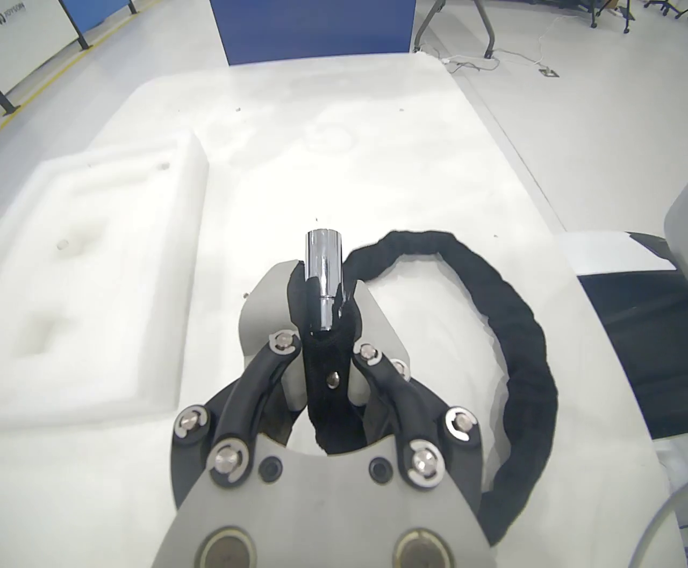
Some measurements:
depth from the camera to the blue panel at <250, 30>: 49.8 centimetres
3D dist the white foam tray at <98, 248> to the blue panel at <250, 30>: 56.9 centimetres
